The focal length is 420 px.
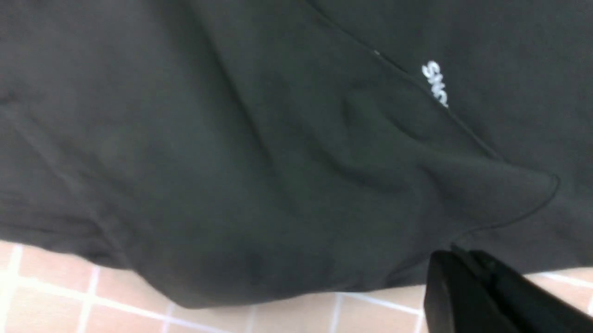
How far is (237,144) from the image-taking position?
0.22m

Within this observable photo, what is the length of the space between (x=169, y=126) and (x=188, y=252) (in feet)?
0.23

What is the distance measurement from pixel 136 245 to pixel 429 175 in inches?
6.51

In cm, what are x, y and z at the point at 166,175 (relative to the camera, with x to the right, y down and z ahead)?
(-7.5, 0.1, 22.6)

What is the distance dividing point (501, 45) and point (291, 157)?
11.4 cm

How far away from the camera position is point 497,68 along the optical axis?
0.660 ft

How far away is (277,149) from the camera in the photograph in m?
0.21

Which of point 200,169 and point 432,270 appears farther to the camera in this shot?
point 200,169

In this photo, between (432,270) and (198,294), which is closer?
(432,270)

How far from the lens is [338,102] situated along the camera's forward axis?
20.6cm

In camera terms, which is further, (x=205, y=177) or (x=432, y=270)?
(x=205, y=177)

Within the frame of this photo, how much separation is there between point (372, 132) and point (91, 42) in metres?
0.15

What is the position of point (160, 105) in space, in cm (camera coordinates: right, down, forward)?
(-7.4, -3.5, 21.6)

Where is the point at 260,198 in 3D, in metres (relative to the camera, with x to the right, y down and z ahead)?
(-0.024, 0.013, 0.224)

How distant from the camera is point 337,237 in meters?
0.23

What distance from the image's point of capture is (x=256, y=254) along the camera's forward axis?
233 millimetres

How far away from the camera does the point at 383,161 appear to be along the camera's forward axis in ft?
0.68

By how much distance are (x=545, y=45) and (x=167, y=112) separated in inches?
7.40

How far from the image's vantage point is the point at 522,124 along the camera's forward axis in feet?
0.67

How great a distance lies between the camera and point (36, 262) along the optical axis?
0.835 feet

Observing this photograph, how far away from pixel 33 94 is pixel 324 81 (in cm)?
15.6
